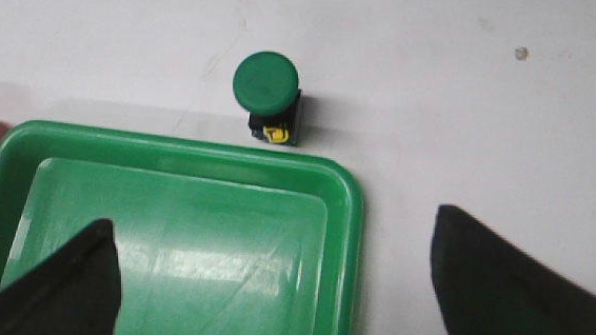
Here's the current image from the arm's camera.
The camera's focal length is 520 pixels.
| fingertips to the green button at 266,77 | 18.6 cm. |
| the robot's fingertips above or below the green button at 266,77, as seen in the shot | Below. |
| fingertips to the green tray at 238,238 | 23.3 cm. |
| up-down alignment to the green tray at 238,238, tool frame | Down 12.9 cm. |
